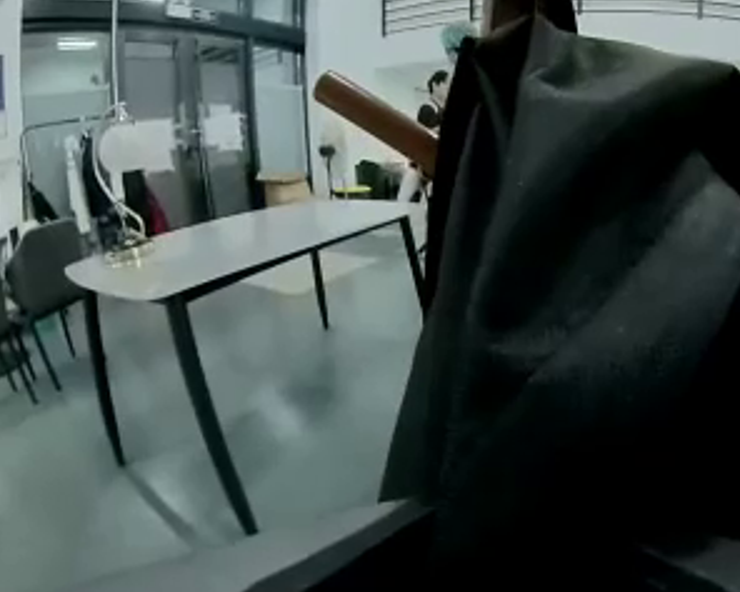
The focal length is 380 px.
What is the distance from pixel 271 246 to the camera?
3.498 feet

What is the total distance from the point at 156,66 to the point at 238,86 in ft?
3.548

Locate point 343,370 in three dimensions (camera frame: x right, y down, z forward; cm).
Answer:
(-13.3, 36.1, 184.5)

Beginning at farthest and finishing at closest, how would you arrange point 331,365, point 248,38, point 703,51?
point 248,38 → point 703,51 → point 331,365

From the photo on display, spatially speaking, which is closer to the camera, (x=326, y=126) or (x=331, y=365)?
(x=331, y=365)

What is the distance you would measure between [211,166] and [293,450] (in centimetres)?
415.3

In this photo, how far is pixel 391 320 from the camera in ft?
7.689

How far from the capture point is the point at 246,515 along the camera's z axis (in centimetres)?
93.7

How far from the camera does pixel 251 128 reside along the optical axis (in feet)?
15.826

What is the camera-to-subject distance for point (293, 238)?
3.697 ft

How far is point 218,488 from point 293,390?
58.5 cm

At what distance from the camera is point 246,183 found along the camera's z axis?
496.3 cm

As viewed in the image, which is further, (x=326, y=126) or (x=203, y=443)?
(x=326, y=126)

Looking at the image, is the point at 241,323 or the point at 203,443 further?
the point at 241,323

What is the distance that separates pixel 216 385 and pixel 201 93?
3876mm

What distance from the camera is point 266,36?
14.952 feet

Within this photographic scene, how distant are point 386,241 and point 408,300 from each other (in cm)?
197.2

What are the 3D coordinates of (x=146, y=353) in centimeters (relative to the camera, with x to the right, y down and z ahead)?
(-137.4, 33.3, 225.5)

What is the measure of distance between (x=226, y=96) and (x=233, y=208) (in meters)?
1.391

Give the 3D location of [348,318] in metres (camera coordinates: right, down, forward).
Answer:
(-0.136, 0.141, 2.425)

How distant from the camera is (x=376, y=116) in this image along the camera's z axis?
0.187m

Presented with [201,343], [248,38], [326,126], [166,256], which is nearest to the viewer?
[166,256]

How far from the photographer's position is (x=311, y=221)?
1396mm
